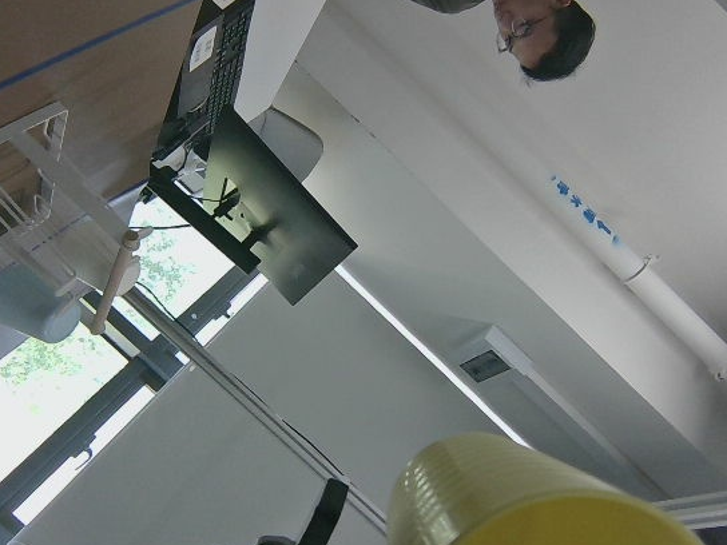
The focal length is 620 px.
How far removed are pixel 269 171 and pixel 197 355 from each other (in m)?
0.501

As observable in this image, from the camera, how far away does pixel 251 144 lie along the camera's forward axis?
1.018 metres

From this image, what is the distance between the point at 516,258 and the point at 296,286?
4.404ft

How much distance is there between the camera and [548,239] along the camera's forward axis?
2.554 metres

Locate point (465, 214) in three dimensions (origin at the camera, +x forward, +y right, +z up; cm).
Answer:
(242.7, 39.7, 22.6)

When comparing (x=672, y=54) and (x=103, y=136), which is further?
(x=672, y=54)

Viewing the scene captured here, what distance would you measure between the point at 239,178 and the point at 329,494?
3.255ft

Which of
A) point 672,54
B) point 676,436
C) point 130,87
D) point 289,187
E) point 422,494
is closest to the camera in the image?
point 422,494

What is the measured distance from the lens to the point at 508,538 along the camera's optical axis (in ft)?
0.634

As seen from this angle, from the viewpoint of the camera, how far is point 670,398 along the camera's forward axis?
250.2cm

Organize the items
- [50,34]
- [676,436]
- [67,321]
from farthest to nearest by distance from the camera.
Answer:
[676,436] → [67,321] → [50,34]

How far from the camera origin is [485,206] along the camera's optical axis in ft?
8.152

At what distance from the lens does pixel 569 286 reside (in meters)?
2.505

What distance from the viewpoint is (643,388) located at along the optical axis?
246.7cm

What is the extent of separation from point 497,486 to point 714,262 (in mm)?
2944

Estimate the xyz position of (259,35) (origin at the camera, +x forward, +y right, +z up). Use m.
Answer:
(1.297, -0.216, 0.495)

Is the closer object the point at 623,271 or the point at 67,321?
the point at 67,321

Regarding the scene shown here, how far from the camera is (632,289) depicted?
2.562m

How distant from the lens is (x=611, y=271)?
2626mm

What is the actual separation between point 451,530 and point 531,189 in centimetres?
252.6

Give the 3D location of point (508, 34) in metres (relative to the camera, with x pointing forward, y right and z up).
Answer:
(1.557, 0.360, 0.593)

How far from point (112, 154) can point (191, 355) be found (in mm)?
572

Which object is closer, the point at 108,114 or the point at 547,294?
the point at 108,114
